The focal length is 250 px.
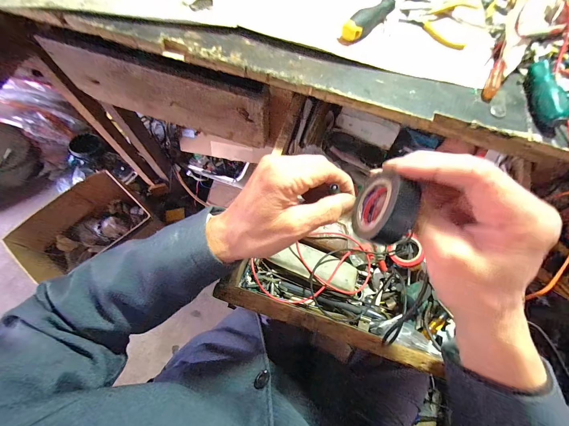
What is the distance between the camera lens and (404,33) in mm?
365

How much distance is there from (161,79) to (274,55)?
213mm

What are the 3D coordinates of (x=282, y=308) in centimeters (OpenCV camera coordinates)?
(-0.3, 12.2, 32.0)

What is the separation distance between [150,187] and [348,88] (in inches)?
39.47

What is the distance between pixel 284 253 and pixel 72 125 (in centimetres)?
116.3

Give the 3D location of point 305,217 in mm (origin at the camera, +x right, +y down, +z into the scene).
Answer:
(18, 4, 209)

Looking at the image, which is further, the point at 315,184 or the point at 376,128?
the point at 376,128

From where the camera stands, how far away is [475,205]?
16.5 centimetres

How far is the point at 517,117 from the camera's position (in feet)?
1.06

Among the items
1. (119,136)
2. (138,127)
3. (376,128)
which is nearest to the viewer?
(376,128)

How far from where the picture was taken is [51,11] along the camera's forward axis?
0.34 m

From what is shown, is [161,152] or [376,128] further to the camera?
[161,152]

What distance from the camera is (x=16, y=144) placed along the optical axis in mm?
958

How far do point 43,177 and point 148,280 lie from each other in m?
1.36

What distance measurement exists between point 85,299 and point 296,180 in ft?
0.78

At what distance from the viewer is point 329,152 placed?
0.45 meters

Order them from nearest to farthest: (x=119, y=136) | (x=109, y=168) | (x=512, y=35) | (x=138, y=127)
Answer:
(x=512, y=35), (x=138, y=127), (x=119, y=136), (x=109, y=168)

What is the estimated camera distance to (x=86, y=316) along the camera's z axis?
9.48 inches

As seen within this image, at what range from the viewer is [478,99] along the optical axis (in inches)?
13.11

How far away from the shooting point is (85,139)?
3.451 ft

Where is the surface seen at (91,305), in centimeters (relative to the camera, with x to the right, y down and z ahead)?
(-18.8, 9.1, 24.5)

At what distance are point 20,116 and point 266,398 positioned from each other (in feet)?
4.31

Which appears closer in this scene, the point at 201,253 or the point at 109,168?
the point at 201,253
